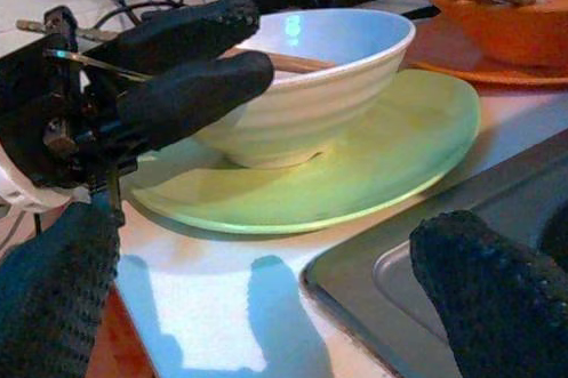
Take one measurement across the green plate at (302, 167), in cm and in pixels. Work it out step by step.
Actual size ≈ 18.7 cm
Edges: (160, 213), (479, 112)
Apparent size = √((479 - 160)² + (213 - 112)²) = 335 px
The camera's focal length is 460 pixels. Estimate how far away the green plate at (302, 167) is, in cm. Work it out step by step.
Depth = focal length · actual size / apparent size = 460 · 18.7 / 335 = 25.7 cm
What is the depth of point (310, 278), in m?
0.188
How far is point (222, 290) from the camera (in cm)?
19.6
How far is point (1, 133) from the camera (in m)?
0.165
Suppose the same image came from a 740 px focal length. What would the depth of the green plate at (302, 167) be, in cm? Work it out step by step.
Depth = focal length · actual size / apparent size = 740 · 18.7 / 335 = 41.3 cm
